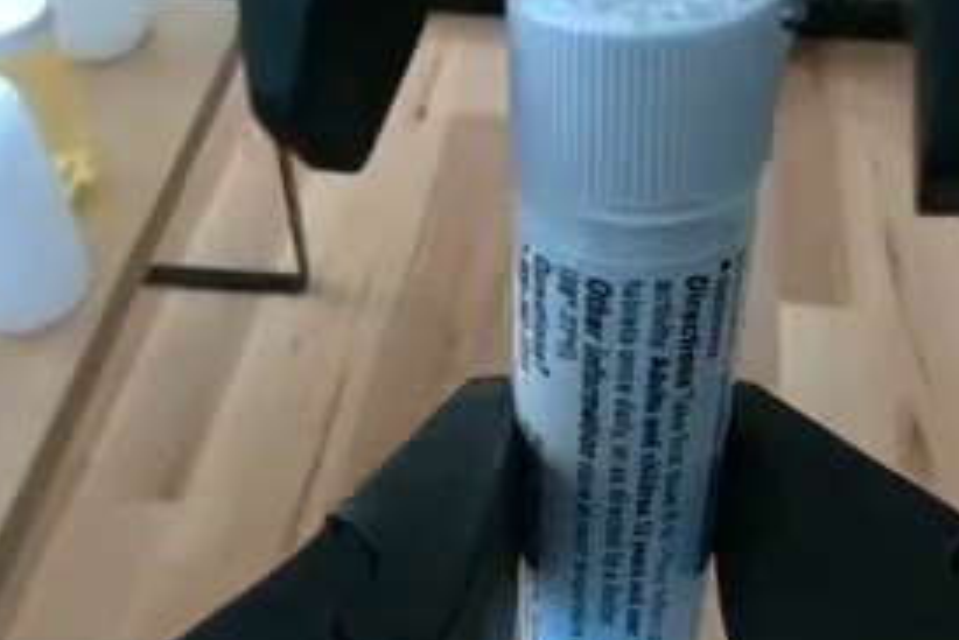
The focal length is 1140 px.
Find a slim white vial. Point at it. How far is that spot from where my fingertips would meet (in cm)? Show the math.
Where the fingertips would meet: at (633, 438), depth: about 11.0 cm
Slim white vial: at (642, 8), depth: about 7.7 cm
Ahead = object depth - fingertip depth = 7.7 - 11.0 = -3.3 cm
Right of the fingertips: about -0.2 cm
Down from the fingertips: about -3.5 cm
Total distance = sqrt(ahead^2 + right^2 + down^2) = sqrt((-3.3)^2 + (-0.2)^2 + (-3.5)^2) = 4.8 cm
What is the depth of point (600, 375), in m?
0.089
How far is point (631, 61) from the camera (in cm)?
7.5
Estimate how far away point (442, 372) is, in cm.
46.9
